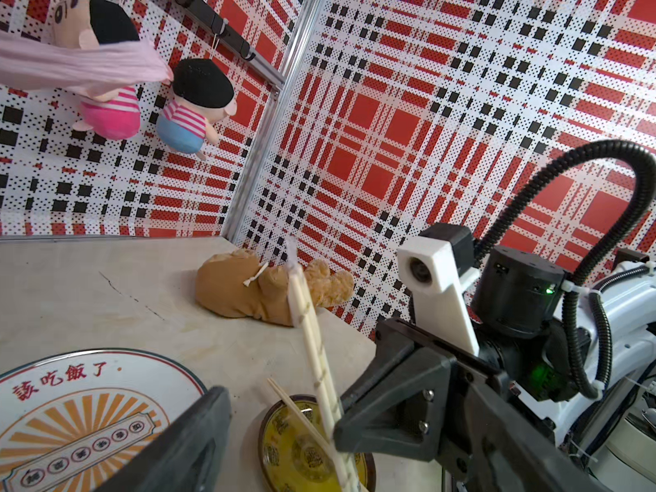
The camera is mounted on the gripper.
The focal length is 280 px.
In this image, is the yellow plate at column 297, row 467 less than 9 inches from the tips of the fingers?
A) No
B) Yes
A
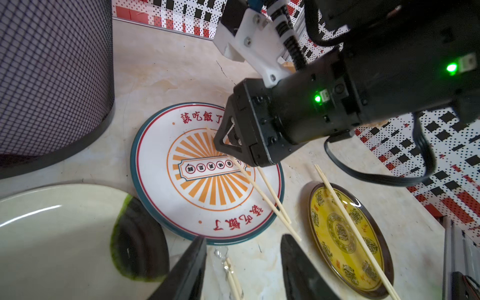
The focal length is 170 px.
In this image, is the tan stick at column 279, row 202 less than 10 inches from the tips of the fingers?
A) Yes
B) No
A
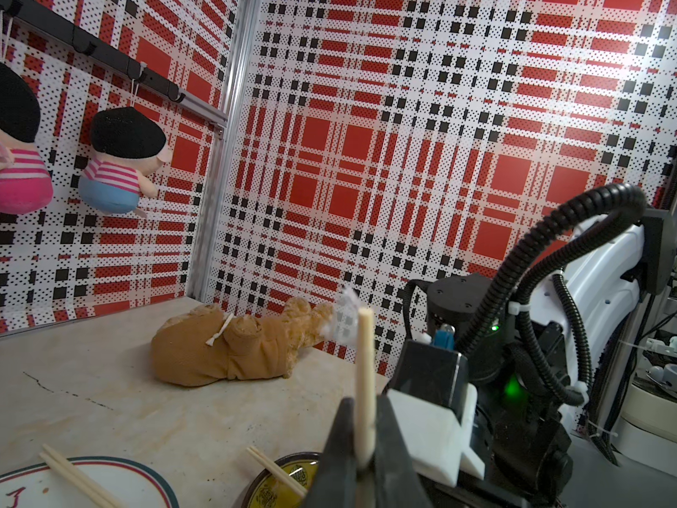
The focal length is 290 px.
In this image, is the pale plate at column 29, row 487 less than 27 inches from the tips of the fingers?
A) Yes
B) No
A
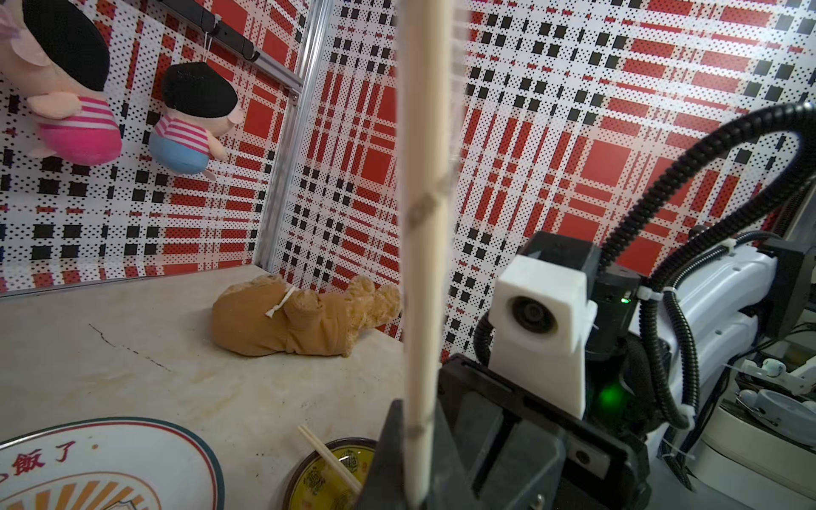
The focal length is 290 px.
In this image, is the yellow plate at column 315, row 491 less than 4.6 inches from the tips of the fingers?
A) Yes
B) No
B
